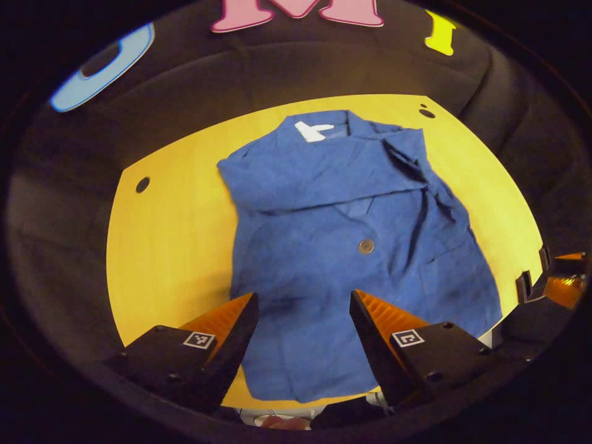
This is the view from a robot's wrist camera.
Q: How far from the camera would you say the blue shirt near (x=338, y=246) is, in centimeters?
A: 26.6
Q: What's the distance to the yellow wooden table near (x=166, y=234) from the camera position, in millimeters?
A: 318
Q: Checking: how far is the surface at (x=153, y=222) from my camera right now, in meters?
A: 0.336
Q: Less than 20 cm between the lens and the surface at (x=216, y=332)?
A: yes
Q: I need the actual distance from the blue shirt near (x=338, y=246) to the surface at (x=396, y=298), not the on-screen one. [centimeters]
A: 11.4
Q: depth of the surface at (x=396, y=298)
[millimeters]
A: 216
